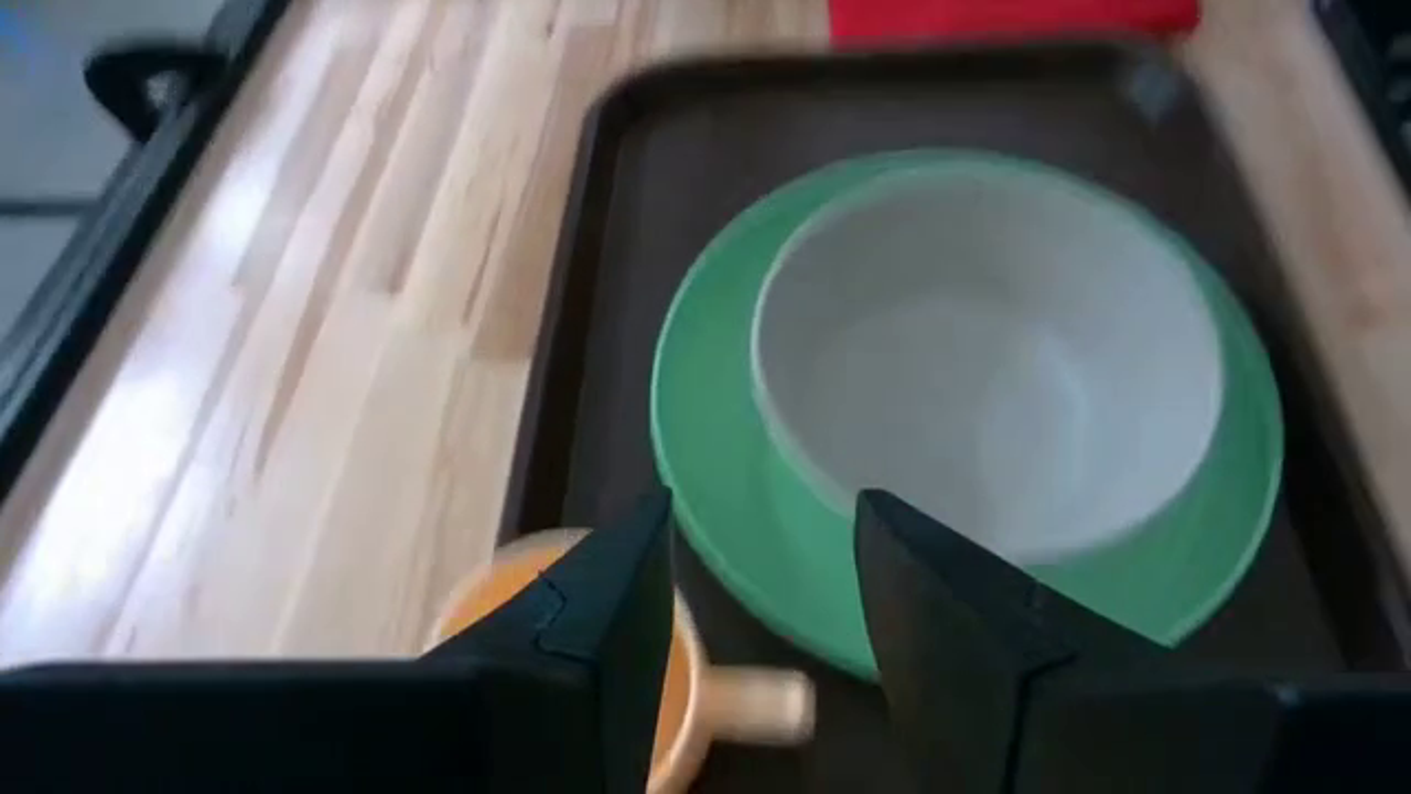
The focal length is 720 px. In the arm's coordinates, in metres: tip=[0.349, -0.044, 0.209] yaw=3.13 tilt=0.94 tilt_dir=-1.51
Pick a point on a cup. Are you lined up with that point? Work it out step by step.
Cup: at (737, 704)
Going straight down, the gripper lands at: (791, 698)
Error right in the image ≈ -0.016 m
Error up in the image ≈ -0.001 m
Image right, in the arm's axes = (cos(yaw), sin(yaw)) = (cos(3.13), sin(3.13)) = (-1.000, 0.012)
Image up, in the arm's axes = (-sin(yaw), cos(yaw)) = (-0.012, -1.000)
Move = error right × image right + error up × image up = -0.016 × (-1.000, 0.012) + (-0.001) × (-0.012, -1.000) = (0.016, 0.001) m
Goal = tip + move = (0.349, -0.044) + (0.016, 0.001) = (0.365, -0.043) m
Distance to move = √(0.016² + 0.001²) = 0.016 m
Lined up (within 0.02 m)? 0.016 < 0.02, so yes
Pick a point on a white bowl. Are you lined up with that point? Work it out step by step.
White bowl: at (986, 342)
Going straight down, the gripper lands at: (791, 698)
Error right in the image ≈ 0.102 m
Error up in the image ≈ 0.165 m
Image right, in the arm's axes = (cos(yaw), sin(yaw)) = (cos(3.13), sin(3.13)) = (-1.000, 0.012)
Image up, in the arm's axes = (-sin(yaw), cos(yaw)) = (-0.012, -1.000)
Move = error right × image right + error up × image up = 0.102 × (-1.000, 0.012) + 0.165 × (-0.012, -1.000) = (-0.104, -0.164) m
Goal = tip + move = (0.349, -0.044) + (-0.104, -0.164) = (0.245, -0.208) m
Distance to move = √((-0.104)² + (-0.164)²) = 0.194 m
Lined up (within 0.02 m)? 0.194 ≥ 0.02, so no
